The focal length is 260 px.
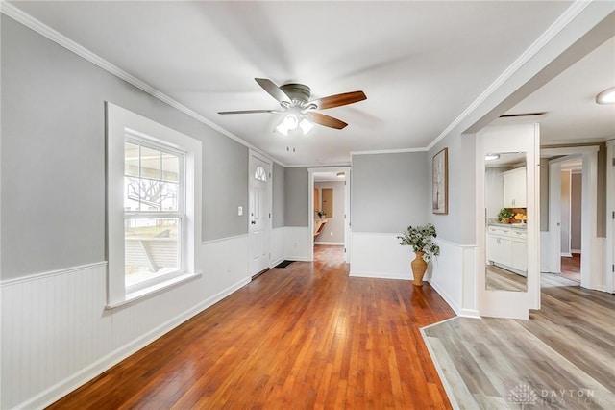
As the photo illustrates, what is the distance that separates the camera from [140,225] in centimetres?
247

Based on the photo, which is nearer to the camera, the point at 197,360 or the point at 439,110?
the point at 197,360

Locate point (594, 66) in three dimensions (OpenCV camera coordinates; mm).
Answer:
(2167, -1042, 1967)

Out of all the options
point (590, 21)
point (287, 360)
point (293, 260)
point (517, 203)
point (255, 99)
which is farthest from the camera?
point (293, 260)

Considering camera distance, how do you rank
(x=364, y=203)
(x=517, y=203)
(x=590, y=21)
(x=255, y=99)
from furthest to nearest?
1. (x=364, y=203)
2. (x=517, y=203)
3. (x=255, y=99)
4. (x=590, y=21)

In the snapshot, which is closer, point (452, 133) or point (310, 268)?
point (452, 133)

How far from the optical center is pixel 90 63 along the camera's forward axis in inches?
75.2

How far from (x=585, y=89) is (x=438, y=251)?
2487 mm

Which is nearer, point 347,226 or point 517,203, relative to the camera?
point 517,203

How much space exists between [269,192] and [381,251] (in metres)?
2.55

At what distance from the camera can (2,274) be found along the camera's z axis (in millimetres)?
1441

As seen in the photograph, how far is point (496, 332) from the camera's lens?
8.78 ft

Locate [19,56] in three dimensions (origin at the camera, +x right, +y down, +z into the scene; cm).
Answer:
(-168, -87, 152)

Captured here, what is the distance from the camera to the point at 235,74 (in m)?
2.11

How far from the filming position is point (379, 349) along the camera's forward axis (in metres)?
2.33

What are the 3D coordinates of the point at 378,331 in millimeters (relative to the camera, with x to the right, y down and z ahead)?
(728, 1303, 2684)

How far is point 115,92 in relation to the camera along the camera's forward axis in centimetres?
211

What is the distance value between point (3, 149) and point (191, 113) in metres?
1.73

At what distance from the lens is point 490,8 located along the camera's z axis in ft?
4.58

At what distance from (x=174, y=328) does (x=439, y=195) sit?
379cm

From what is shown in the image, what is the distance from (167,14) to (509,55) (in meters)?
2.24

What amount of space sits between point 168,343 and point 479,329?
314 centimetres

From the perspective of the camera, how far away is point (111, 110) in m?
2.05
